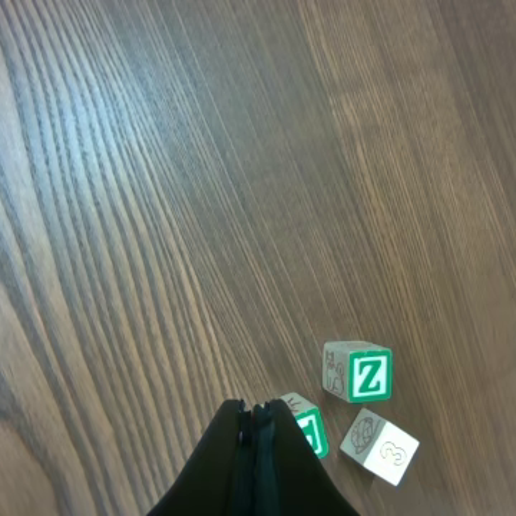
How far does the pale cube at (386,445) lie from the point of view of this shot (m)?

The pale cube at (386,445) sits 0.276 meters from the camera.

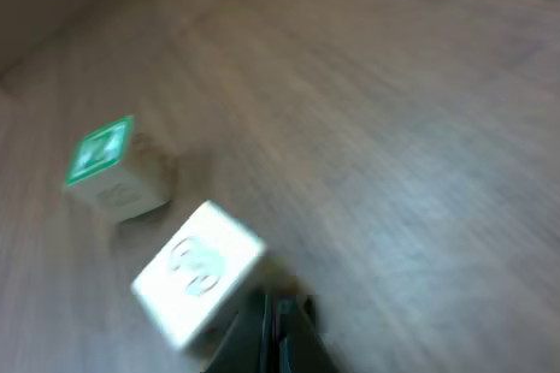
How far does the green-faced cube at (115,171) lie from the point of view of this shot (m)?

The green-faced cube at (115,171) sits 0.153 meters from the camera.

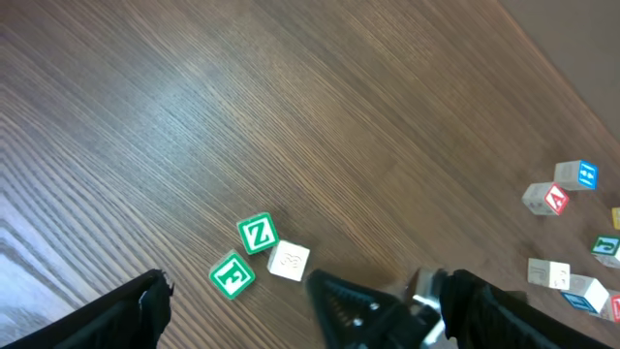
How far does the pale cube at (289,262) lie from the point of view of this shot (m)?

The pale cube at (289,262) sits 0.284 meters from the camera.

